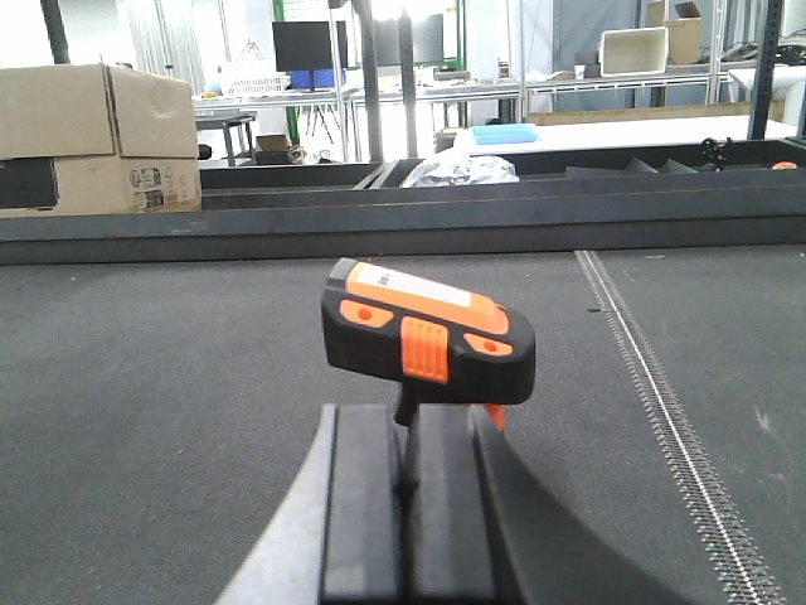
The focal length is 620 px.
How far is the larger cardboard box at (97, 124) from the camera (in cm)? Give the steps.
Actual size ≈ 22.0 cm
Edges: (96, 65), (100, 213)
Size in pixels = √((100 - 96)² + (213 - 65)²) = 148 px
Depth = focal length · actual size / size in pixels = 620 · 22.0 / 148 = 92.2 cm
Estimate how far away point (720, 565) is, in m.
0.351
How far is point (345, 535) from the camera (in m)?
0.084
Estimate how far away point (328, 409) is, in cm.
11.5
